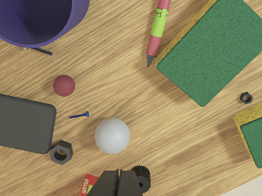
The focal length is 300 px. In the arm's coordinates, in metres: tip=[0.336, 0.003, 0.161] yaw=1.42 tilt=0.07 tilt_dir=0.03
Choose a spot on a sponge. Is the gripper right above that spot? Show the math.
Sponge: at (214, 46)
Going straight down, the gripper lands at: (130, 70)
Error right in the picture ≈ 0.090 m
Error up in the picture ≈ 0.037 m
Picture right, in the arm's axes = (cos(yaw), sin(yaw)) = (cos(1.42), sin(1.42)) = (0.150, 0.989)
Picture up, in the arm's axes = (-sin(yaw), cos(yaw)) = (-0.989, 0.150)
Move = error right · picture right + error up · picture up = 0.090 · (0.150, 0.989) + 0.037 · (-0.989, 0.150) = (-0.023, 0.095) m
Target = tip + move = (0.336, 0.003) + (-0.023, 0.095) = (0.313, 0.098) m
Length of the move = √((-0.023)² + 0.095²) = 0.098 m
Lined up (within 0.02 m)? 0.098 ≥ 0.02, so no
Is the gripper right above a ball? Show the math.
Ball: at (112, 136)
Going straight down, the gripper lands at: (130, 70)
Error right in the picture ≈ -0.020 m
Error up in the picture ≈ -0.067 m
Picture right, in the arm's axes = (cos(yaw), sin(yaw)) = (cos(1.42), sin(1.42)) = (0.150, 0.989)
Picture up, in the arm's axes = (-sin(yaw), cos(yaw)) = (-0.989, 0.150)
Move = error right · picture right + error up · picture up = -0.020 · (0.150, 0.989) + (-0.067) · (-0.989, 0.150) = (0.063, -0.030) m
Target = tip + move = (0.336, 0.003) + (0.063, -0.030) = (0.399, -0.027) m
Length of the move = √(0.063² + (-0.030)²) = 0.070 m
Lined up (within 0.02 m)? 0.070 ≥ 0.02, so no
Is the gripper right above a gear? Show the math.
Gear: at (143, 178)
Going straight down, the gripper lands at: (130, 70)
Error right in the picture ≈ 0.015 m
Error up in the picture ≈ -0.135 m
Picture right, in the arm's axes = (cos(yaw), sin(yaw)) = (cos(1.42), sin(1.42)) = (0.150, 0.989)
Picture up, in the arm's axes = (-sin(yaw), cos(yaw)) = (-0.989, 0.150)
Move = error right · picture right + error up · picture up = 0.015 · (0.150, 0.989) + (-0.135) · (-0.989, 0.150) = (0.136, -0.005) m
Target = tip + move = (0.336, 0.003) + (0.136, -0.005) = (0.472, -0.002) m
Length of the move = √(0.136² + (-0.005)²) = 0.136 m
Lined up (within 0.02 m)? 0.136 ≥ 0.02, so no
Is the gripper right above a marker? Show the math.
Marker: at (164, 3)
Going straight down, the gripper lands at: (130, 70)
Error right in the picture ≈ 0.038 m
Error up in the picture ≈ 0.081 m
Picture right, in the arm's axes = (cos(yaw), sin(yaw)) = (cos(1.42), sin(1.42)) = (0.150, 0.989)
Picture up, in the arm's axes = (-sin(yaw), cos(yaw)) = (-0.989, 0.150)
Move = error right · picture right + error up · picture up = 0.038 · (0.150, 0.989) + 0.081 · (-0.989, 0.150) = (-0.074, 0.050) m
Target = tip + move = (0.336, 0.003) + (-0.074, 0.050) = (0.262, 0.053) m
Length of the move = √((-0.074)² + 0.050²) = 0.089 m
Lined up (within 0.02 m)? 0.089 ≥ 0.02, so no
